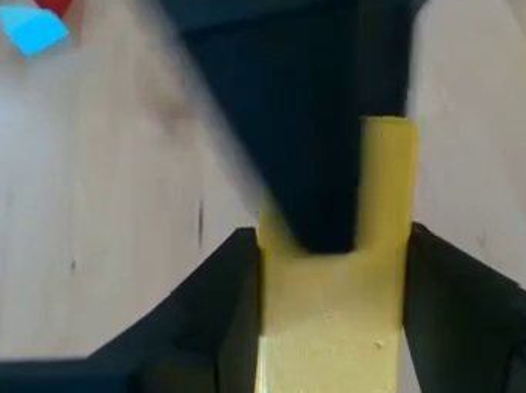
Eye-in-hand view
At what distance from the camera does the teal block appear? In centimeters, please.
From the lens, the teal block is about 40.5 cm away.
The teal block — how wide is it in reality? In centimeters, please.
The teal block is roughly 3.9 cm across.
